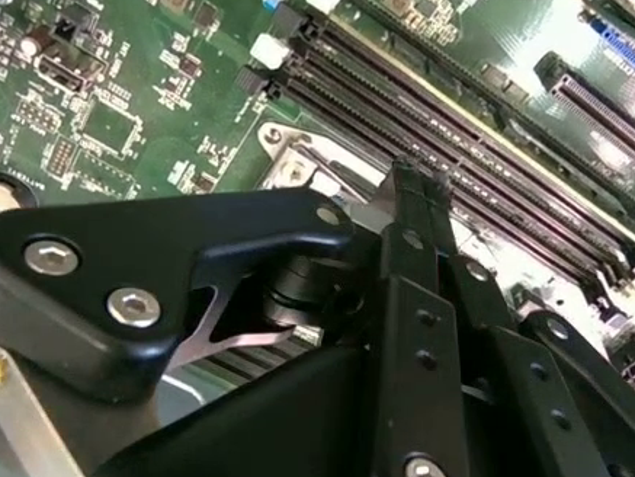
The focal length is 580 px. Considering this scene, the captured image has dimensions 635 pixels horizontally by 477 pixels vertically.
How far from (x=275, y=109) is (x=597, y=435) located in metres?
0.133

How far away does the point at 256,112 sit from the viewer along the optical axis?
18.6 cm

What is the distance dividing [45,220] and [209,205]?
1.07 inches

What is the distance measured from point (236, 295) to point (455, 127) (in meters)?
0.101

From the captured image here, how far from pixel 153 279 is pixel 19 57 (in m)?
0.140

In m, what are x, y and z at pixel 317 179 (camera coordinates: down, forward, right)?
(-0.019, 0.189, 0.000)

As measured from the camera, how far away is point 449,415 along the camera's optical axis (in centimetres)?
7.3

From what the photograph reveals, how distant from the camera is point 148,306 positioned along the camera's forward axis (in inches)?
2.98

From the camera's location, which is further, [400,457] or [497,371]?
[497,371]

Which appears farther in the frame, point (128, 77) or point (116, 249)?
point (128, 77)

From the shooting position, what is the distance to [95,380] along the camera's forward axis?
0.235ft

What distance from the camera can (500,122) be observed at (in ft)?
0.511

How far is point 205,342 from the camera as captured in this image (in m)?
0.099

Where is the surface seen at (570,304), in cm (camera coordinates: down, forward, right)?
(2.6, 21.6, 9.8)

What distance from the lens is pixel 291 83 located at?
0.569 ft

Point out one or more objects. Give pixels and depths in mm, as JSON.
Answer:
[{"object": "socket", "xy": [297, 163], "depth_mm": 188}]

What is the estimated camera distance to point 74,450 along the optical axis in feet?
0.220

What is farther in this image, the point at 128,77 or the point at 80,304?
the point at 128,77
